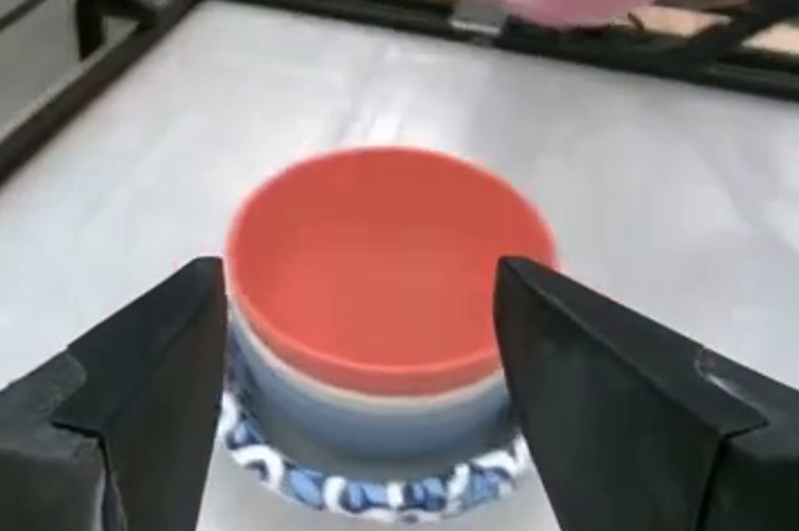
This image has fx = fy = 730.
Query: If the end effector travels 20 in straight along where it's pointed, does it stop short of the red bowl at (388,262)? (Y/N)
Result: N.
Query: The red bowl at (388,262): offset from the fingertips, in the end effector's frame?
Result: 1.6 in to the right; 5.0 in down; 10.0 in forward.
